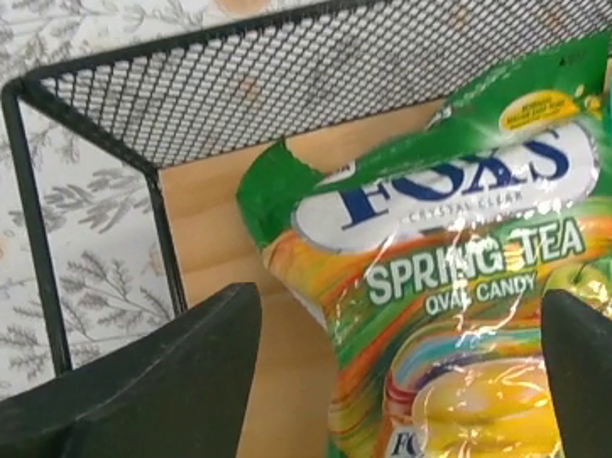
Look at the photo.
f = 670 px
Does the TCP fall short of the bag located at 426,249 after 7 cm along its heading?
No.
Which way is the bag located at 426,249 from the fingertips, left or right, and how far?
0.8 cm right.
